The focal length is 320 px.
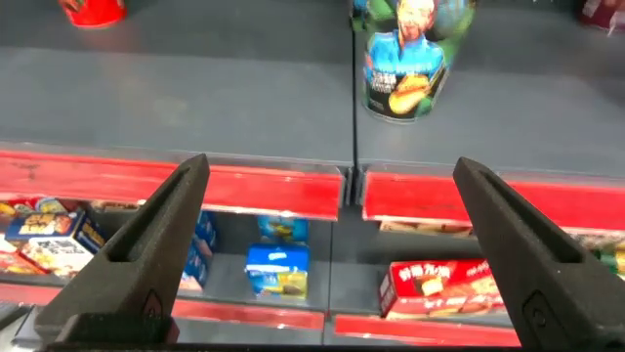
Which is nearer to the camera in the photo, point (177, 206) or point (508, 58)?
point (177, 206)

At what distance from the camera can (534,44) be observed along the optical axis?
0.34 metres

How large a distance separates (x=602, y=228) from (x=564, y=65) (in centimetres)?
17.4

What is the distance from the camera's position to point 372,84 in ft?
0.86

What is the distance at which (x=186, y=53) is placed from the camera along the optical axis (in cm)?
35.5

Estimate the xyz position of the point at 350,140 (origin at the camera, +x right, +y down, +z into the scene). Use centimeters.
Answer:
(3.4, -3.0, 27.0)

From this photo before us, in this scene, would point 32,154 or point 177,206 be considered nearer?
point 177,206

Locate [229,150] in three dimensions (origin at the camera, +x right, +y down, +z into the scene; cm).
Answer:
(-6.8, -2.2, 27.1)

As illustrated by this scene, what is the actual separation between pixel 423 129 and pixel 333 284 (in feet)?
1.28

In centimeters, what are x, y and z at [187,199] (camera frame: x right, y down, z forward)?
(-3.8, 0.8, 10.0)

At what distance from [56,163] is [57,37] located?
0.679 ft

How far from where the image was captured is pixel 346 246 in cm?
61.8

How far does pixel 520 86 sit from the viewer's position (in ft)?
0.98

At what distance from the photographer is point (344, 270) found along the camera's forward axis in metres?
0.59

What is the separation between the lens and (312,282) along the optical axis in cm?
58.0

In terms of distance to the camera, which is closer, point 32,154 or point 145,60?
point 32,154

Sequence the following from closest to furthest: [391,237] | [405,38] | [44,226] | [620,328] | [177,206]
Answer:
[620,328] → [177,206] → [405,38] → [44,226] → [391,237]

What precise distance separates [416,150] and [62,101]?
33.2 centimetres

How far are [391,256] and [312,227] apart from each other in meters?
0.16

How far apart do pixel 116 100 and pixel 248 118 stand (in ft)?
0.44

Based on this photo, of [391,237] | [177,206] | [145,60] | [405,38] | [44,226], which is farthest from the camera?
[391,237]

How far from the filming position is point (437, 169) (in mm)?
242

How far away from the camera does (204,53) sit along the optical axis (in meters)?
0.35
